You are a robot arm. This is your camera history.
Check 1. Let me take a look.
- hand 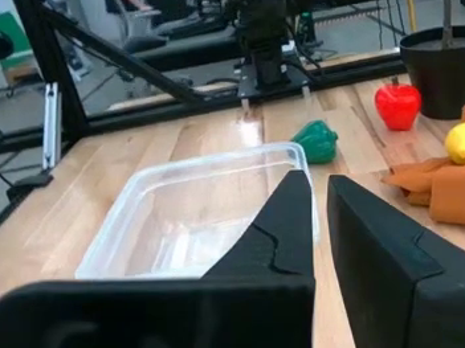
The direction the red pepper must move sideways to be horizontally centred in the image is left.
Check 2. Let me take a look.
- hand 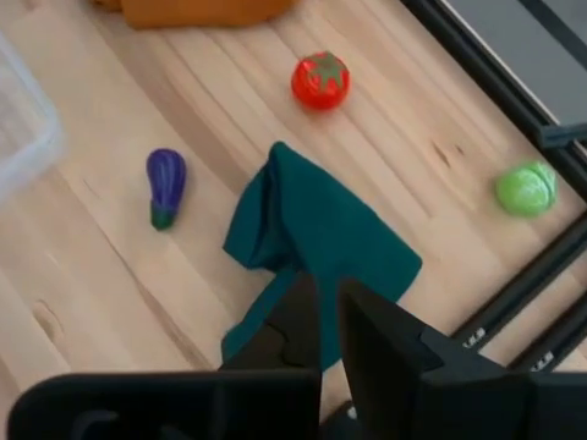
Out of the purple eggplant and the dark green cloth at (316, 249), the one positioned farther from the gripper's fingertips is the purple eggplant.
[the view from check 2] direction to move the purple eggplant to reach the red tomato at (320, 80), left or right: right
